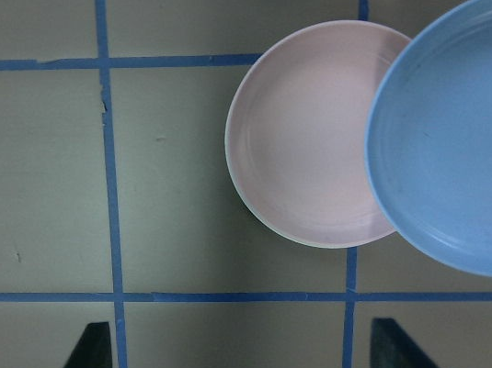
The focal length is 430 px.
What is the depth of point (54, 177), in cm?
43.4
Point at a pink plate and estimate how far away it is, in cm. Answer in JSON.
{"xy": [304, 139], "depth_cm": 41.3}
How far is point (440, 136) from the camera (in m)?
0.36
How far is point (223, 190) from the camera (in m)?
0.43
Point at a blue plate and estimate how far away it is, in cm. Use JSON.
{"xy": [447, 139], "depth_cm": 36.0}
